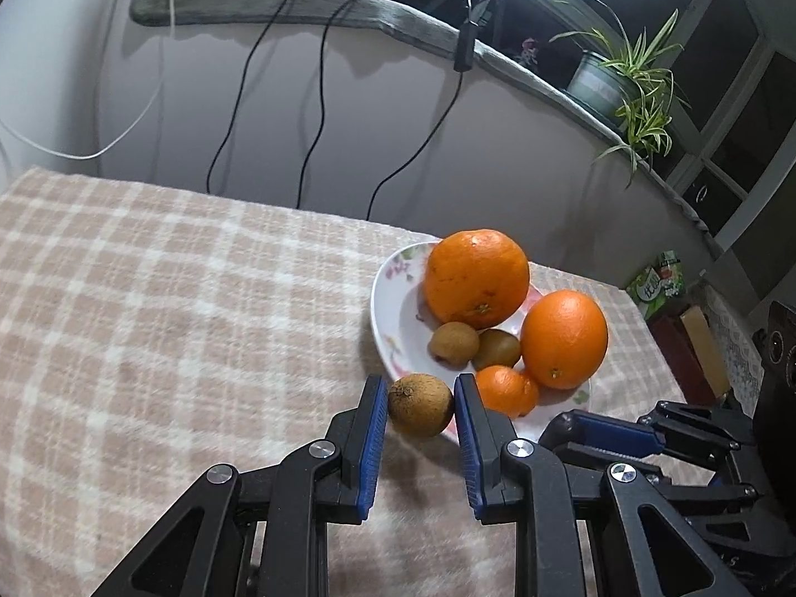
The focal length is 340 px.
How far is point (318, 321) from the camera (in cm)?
20.9
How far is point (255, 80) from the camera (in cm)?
31.2
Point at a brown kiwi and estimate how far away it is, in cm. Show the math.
Pixel: (421, 405)
Opposite edges: (420, 373), (420, 438)
Size in pixels = 438 − 373 = 65 px
Physical size ≈ 2.5 cm
Distance from the camera = focal length × physical size ÷ size in pixels = 340 × 2.5 ÷ 65 = 13.1 cm
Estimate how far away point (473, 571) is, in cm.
13.4
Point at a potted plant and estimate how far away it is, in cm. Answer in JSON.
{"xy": [622, 77], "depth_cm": 42.9}
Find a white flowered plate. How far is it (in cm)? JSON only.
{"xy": [392, 311], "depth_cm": 20.9}
